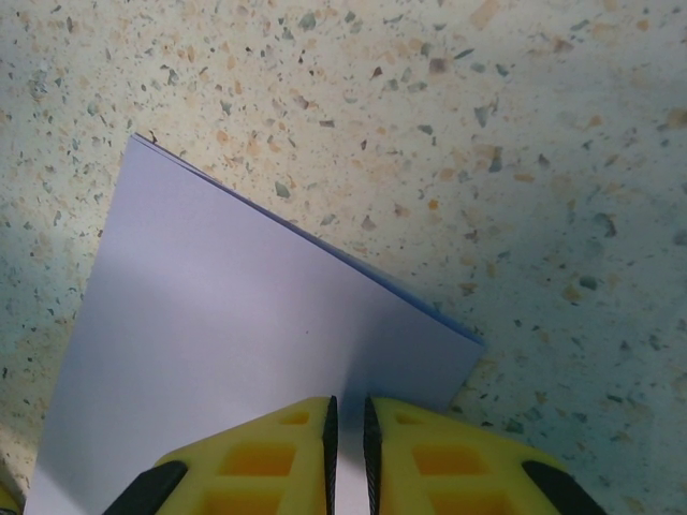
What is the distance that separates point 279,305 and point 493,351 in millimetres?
47

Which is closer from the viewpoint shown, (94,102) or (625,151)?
(625,151)

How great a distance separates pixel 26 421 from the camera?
5.50 inches

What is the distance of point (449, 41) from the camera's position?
77 millimetres

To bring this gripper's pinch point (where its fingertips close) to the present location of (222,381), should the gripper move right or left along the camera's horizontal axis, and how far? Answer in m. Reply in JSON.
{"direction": "left", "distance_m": 0.033}

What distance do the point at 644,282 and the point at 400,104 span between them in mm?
54

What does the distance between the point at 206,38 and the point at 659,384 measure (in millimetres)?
115

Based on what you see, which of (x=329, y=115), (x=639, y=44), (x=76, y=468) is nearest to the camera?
(x=639, y=44)

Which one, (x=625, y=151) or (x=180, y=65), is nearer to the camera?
(x=625, y=151)

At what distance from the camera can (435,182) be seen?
0.082 metres

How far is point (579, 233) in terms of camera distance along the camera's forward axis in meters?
0.074

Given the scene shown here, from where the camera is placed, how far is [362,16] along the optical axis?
82 millimetres

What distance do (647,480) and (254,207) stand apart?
0.095 m

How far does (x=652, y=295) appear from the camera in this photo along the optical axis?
0.072 m

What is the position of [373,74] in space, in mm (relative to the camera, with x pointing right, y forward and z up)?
(6, 83, 37)

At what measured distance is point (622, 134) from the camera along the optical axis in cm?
7.0

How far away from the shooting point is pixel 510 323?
0.081m

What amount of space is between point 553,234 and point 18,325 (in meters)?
0.157

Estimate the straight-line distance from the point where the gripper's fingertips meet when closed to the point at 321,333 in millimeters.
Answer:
20

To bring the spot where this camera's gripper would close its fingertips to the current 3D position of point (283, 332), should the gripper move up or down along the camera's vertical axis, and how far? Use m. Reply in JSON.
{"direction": "up", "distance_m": 0.018}

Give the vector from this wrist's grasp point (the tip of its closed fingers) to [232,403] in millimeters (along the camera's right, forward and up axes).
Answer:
(-30, 14, -2)

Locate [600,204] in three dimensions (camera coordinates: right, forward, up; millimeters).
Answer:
(44, 72, 10)

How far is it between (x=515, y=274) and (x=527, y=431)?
0.104 ft

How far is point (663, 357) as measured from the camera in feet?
0.237

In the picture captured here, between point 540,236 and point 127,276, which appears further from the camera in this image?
point 127,276

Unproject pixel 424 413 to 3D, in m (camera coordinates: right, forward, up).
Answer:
(0.015, 0.080, -0.029)

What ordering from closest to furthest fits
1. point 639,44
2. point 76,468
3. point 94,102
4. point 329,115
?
point 639,44, point 329,115, point 94,102, point 76,468
